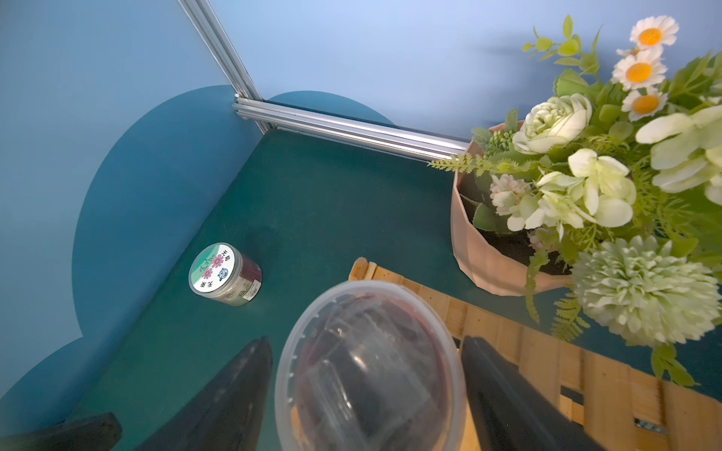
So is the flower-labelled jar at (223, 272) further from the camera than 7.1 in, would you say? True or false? True.
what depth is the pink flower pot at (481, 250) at 28 cm.
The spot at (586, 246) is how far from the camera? 17 cm.
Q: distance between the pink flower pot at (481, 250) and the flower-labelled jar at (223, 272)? 38 cm.
